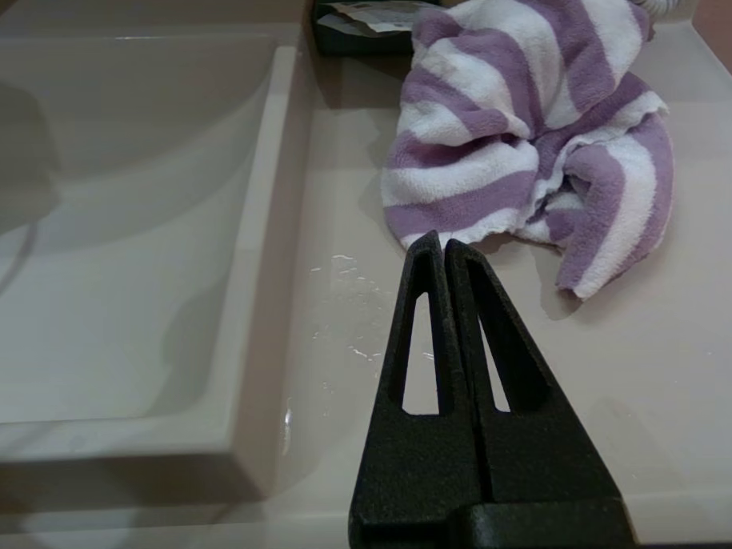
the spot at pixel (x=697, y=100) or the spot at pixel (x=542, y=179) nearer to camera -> spot at pixel (x=542, y=179)
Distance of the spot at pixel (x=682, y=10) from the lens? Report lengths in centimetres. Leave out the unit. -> 42.3
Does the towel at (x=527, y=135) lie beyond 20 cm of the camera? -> Yes.
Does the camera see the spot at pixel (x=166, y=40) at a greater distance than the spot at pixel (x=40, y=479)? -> Yes.
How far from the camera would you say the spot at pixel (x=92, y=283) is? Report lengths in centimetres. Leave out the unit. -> 37.8
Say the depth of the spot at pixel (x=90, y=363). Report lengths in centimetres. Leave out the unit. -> 33.2
